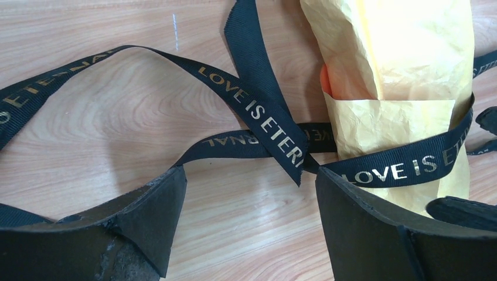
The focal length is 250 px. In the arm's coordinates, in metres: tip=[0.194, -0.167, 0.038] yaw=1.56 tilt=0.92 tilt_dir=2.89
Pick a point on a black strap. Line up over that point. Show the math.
Black strap: at (282, 140)
Where the gripper would land: (237, 167)
Gap right in the picture ≈ 0.026 m
Gap up in the picture ≈ 0.020 m
Picture right, in the arm's axes = (cos(yaw), sin(yaw)) = (cos(1.56), sin(1.56)) = (0.011, 1.000)
Picture up, in the arm's axes = (-sin(yaw), cos(yaw)) = (-1.000, 0.011)
Move = gap right · picture right + gap up · picture up = 0.026 · (0.011, 1.000) + 0.020 · (-1.000, 0.011) = (-0.020, 0.026) m
Target = tip + move = (0.194, -0.167) + (-0.020, 0.026) = (0.174, -0.141) m
Length of the move = √((-0.020)² + 0.026²) = 0.033 m
Lined up before the move (within 0.02 m)? 0.033 ≥ 0.02, so no
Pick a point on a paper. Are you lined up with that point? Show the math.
Paper: at (395, 43)
Where the gripper would land: (237, 167)
Gap right in the picture ≈ 0.080 m
Gap up in the picture ≈ 0.078 m
Picture right, in the arm's axes = (cos(yaw), sin(yaw)) = (cos(1.56), sin(1.56)) = (0.011, 1.000)
Picture up, in the arm's axes = (-sin(yaw), cos(yaw)) = (-1.000, 0.011)
Move = gap right · picture right + gap up · picture up = 0.080 · (0.011, 1.000) + 0.078 · (-1.000, 0.011) = (-0.077, 0.081) m
Target = tip + move = (0.194, -0.167) + (-0.077, 0.081) = (0.117, -0.086) m
Length of the move = √((-0.077)² + 0.081²) = 0.112 m
Lined up (within 0.02 m)? 0.112 ≥ 0.02, so no
